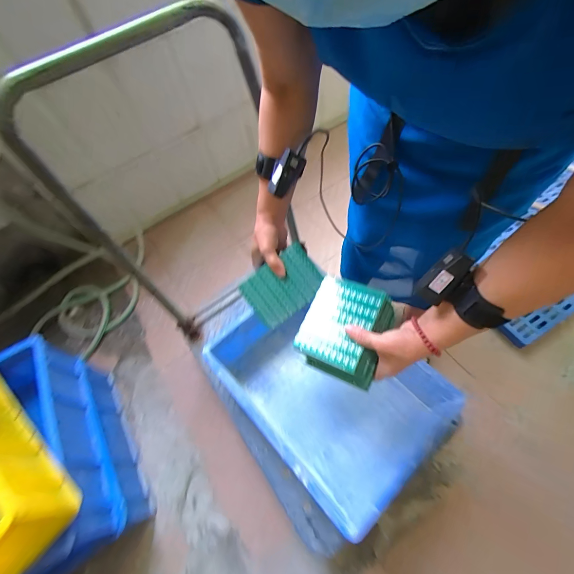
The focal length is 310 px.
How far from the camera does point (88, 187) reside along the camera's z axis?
3.509 feet

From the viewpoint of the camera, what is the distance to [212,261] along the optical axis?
4.289 feet

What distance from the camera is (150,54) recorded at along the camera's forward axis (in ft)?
3.09

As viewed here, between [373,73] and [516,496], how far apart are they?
1.10 m

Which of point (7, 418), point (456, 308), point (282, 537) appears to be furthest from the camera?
point (282, 537)

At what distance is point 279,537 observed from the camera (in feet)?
2.70

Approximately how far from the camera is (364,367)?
0.46 metres

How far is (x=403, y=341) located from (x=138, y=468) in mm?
876

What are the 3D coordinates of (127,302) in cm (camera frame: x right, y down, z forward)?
(-62.2, 6.0, 118.4)

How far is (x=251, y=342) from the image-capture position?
35.16 inches

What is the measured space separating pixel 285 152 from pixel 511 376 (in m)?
1.02

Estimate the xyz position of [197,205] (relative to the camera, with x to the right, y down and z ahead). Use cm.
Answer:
(-42.5, -38.7, 144.2)

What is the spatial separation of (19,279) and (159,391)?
74.0 centimetres

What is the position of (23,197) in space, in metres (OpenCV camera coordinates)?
(-0.869, -0.293, 0.992)

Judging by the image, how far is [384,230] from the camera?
605 millimetres

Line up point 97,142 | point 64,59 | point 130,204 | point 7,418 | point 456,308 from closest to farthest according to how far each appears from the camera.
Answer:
point 456,308, point 64,59, point 7,418, point 97,142, point 130,204

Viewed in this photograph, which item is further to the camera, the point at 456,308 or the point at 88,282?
the point at 88,282

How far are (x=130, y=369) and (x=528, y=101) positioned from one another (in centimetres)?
118.0

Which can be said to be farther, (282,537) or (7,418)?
(282,537)

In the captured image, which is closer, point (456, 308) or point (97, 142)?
point (456, 308)

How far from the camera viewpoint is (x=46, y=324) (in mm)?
1133

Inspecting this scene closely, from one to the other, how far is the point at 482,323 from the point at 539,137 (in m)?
0.19

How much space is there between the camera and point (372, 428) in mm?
766
